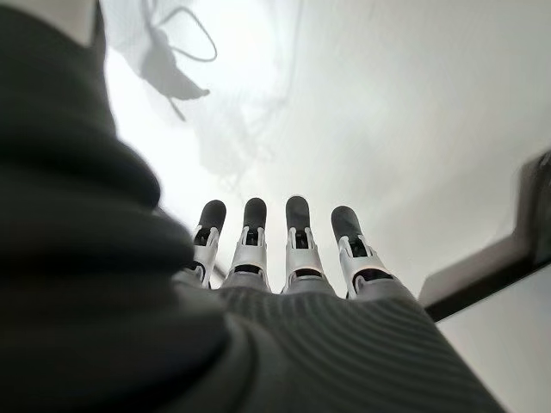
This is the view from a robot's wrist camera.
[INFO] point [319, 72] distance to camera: 20.6 centimetres.
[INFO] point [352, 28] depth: 18.4 centimetres.
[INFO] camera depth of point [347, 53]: 19.3 centimetres.
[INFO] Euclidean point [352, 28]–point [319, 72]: 3.5 centimetres.
